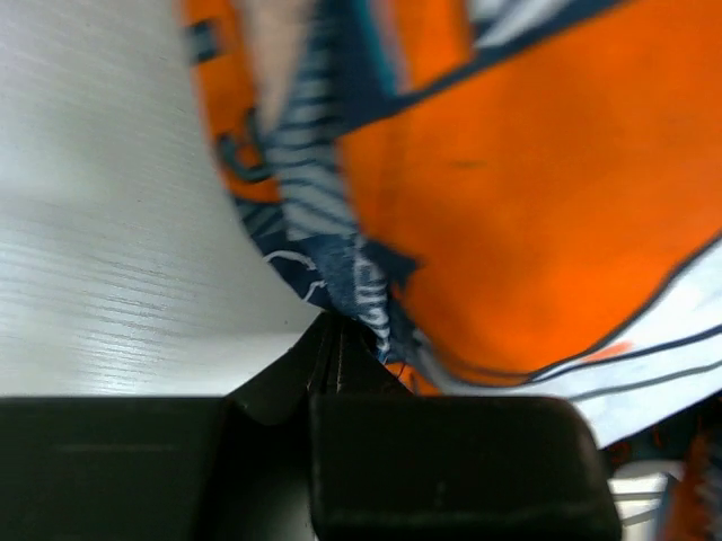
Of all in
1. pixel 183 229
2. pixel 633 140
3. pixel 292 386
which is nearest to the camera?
pixel 633 140

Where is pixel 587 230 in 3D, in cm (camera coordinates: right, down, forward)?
(3.8, -0.7, 7.2)

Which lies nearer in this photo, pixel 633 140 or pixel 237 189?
pixel 633 140

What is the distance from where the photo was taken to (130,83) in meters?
0.079

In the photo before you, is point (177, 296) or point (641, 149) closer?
point (641, 149)

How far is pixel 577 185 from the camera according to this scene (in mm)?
69

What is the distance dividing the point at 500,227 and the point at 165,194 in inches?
2.82

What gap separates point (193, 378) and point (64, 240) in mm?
73

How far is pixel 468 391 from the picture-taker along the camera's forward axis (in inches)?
3.99

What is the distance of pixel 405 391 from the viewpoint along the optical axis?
8.3cm

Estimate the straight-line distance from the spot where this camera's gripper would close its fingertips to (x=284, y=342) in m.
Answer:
0.019

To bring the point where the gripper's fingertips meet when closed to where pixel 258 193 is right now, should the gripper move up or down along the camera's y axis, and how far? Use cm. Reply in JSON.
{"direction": "up", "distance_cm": 3.5}

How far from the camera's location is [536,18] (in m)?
0.059

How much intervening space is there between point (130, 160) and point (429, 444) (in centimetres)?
8.6

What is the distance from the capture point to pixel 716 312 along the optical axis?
3.10 inches

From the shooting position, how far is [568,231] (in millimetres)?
73

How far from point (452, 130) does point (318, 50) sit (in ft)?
0.081

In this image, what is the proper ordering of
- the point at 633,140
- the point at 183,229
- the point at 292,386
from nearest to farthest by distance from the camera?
1. the point at 633,140
2. the point at 292,386
3. the point at 183,229

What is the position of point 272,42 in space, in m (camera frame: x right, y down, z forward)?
(-0.013, -0.038, 0.072)

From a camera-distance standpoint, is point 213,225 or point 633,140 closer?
point 633,140

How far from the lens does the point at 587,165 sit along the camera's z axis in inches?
2.65

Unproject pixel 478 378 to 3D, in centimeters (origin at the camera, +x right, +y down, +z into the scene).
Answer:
(2.8, 2.3, 9.6)

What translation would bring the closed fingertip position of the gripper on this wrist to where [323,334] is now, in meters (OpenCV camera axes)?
(-0.003, -0.001, -0.029)

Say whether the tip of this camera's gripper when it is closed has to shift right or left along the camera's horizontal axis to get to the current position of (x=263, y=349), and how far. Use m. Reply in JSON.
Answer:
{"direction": "left", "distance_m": 0.026}

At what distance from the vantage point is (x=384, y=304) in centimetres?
10.5

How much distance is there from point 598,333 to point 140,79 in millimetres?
96

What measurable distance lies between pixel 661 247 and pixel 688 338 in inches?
0.99
